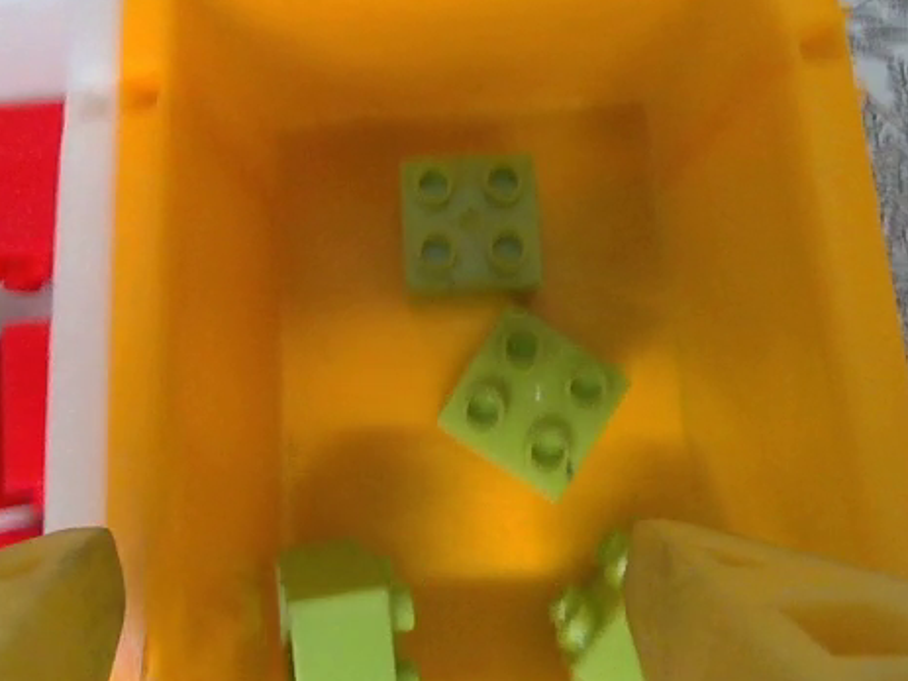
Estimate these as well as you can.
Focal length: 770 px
Vertical direction of the green brick near (x=348, y=646) from the orange bin near (x=222, y=289) in the frame: down
Compared with the jaws, the orange bin near (x=222, y=289) is further to the left in the image.
